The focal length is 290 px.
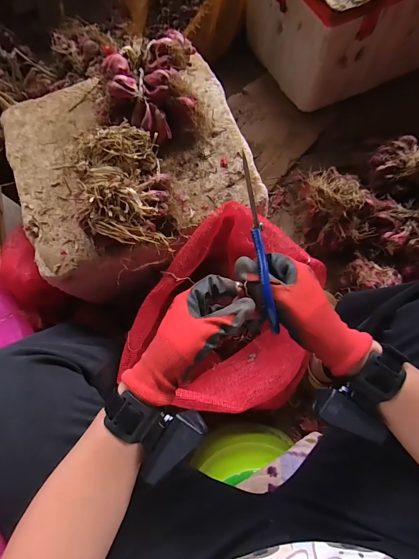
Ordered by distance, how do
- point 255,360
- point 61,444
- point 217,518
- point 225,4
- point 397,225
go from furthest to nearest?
1. point 225,4
2. point 397,225
3. point 255,360
4. point 217,518
5. point 61,444

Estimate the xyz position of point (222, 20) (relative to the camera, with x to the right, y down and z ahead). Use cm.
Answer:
(4.2, -82.8, 93.6)

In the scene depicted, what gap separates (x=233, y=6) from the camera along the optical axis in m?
0.92

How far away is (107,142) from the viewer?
0.45 meters

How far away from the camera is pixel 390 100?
1.06 m

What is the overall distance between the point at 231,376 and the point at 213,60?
1068 mm

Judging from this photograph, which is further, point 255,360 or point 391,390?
point 255,360

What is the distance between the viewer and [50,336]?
0.48 metres

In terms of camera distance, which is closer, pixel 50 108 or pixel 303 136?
pixel 50 108

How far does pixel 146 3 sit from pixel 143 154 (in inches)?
34.88

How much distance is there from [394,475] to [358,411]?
12.1cm

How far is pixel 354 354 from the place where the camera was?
0.920 feet

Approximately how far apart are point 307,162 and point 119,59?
1.981 ft

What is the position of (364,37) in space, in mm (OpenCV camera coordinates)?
(401, -626, 757)

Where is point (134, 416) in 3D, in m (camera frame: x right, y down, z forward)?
(-0.068, 0.123, 0.264)

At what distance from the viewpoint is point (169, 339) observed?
0.922ft

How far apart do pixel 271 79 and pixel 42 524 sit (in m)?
1.21

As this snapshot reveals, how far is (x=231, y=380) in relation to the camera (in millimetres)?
554

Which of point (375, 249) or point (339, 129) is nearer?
point (375, 249)

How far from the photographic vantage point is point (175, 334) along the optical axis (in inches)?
11.18

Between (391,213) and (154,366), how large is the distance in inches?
30.86

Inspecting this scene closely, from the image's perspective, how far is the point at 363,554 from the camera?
0.26 m

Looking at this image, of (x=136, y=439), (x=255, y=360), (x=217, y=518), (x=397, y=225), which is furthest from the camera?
(x=397, y=225)
